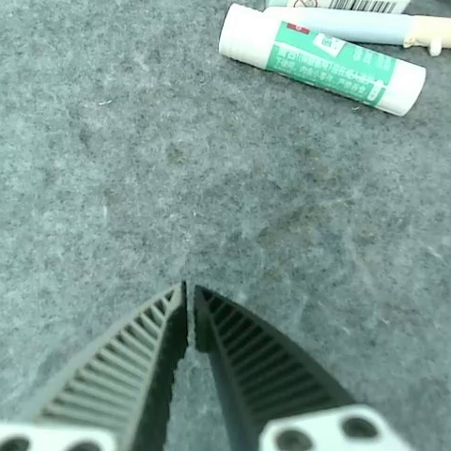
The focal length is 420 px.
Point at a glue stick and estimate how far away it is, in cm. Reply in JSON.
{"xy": [321, 61], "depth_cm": 16.4}
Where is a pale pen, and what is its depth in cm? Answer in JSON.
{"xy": [393, 28], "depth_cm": 17.7}
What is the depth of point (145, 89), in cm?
17.4
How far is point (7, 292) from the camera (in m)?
0.148
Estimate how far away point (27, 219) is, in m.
0.156
